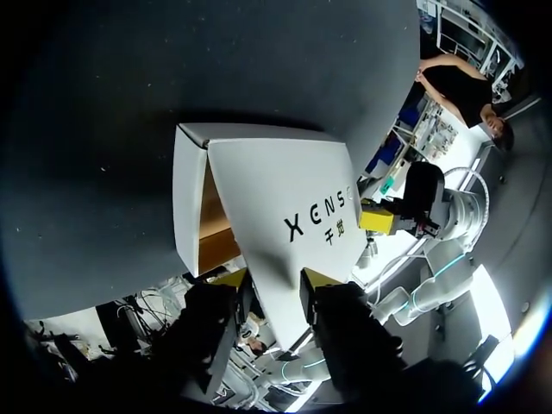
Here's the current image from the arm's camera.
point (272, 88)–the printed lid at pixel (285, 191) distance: 9.1 cm.
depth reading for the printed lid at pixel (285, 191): 12.1 cm.
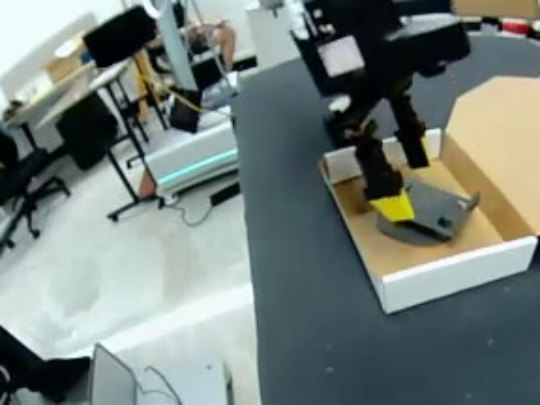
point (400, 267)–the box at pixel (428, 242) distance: 3.9 cm.
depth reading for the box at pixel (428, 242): 34.9 cm.
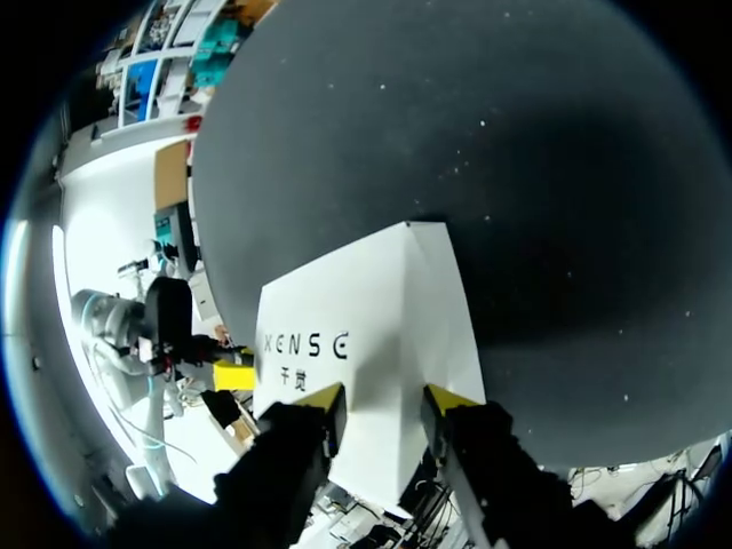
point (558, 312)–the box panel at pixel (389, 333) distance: 10.2 cm.
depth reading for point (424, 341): 11.2 cm.
